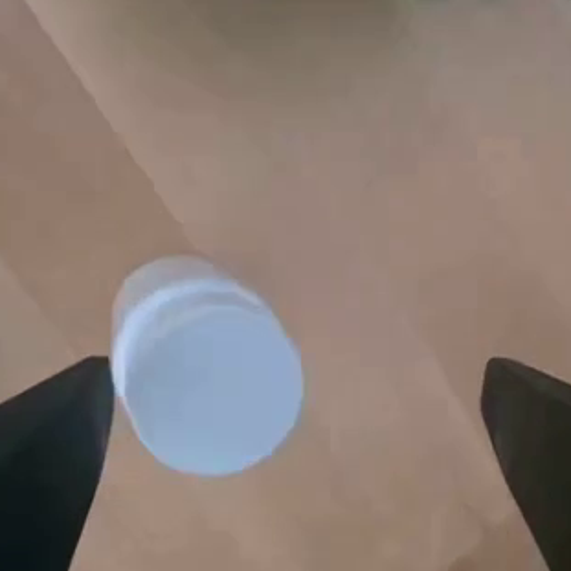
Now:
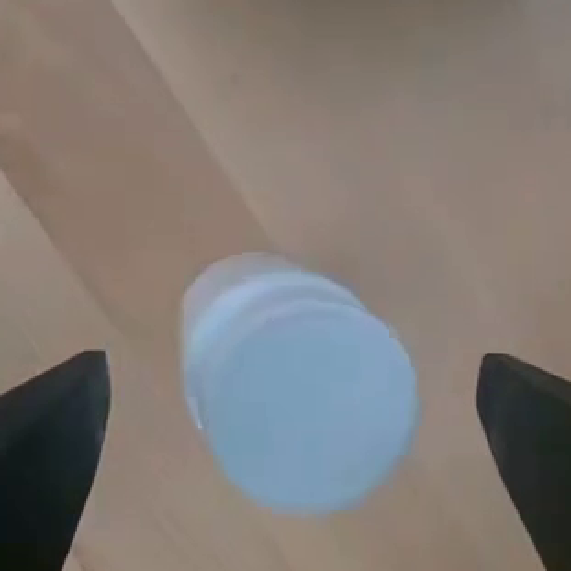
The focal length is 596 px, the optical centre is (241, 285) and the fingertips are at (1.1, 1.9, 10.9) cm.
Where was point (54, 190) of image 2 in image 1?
out of view
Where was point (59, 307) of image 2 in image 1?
[1, 308]
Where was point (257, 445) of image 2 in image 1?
[175, 422]
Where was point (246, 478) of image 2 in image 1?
[166, 450]
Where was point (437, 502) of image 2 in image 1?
[333, 465]
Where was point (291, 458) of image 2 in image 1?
[201, 432]
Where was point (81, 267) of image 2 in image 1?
[20, 269]
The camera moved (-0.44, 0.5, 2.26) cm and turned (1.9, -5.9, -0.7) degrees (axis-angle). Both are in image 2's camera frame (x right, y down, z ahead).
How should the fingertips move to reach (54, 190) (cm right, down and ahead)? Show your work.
In image 1: out of view, so can't triangulate
Depth ≈ 14.7 cm
Right of the camera = (x - centre x) · depth / focal length = (54 - 241) · 14.7 / 596 = -4.6 cm
Down from the camera = (y - centre y) · depth / focal length = (190 - 285) · 14.7 / 596 = -2.3 cm
Offset = (right, down, depth) - fingertips = (-4.6, -2.3, 14.7) - (1.1, 1.9, 10.9) = (-5.7, -4.2, 3.8) cm
Between the fingers? no
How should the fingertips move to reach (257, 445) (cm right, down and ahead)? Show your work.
In image 1: (175, 422)
Lens distortion: small, but the shift is too small to rely on once the turn is undone
Depth ≈ 9.4 cm
Right of the camera = (x - centre x) · depth / focal length = (257 - 241) · 9.4 / 596 = 0.3 cm
Down from the camera = (y - centre y) · depth / focal length = (445 - 285) · 9.4 / 596 = 2.5 cm
Offset = (right, down, depth) - fingertips = (0.3, 2.5, 9.4) - (1.1, 1.9, 10.9) = (-0.8, 0.6, -1.5) cm
Between the fingers? yes
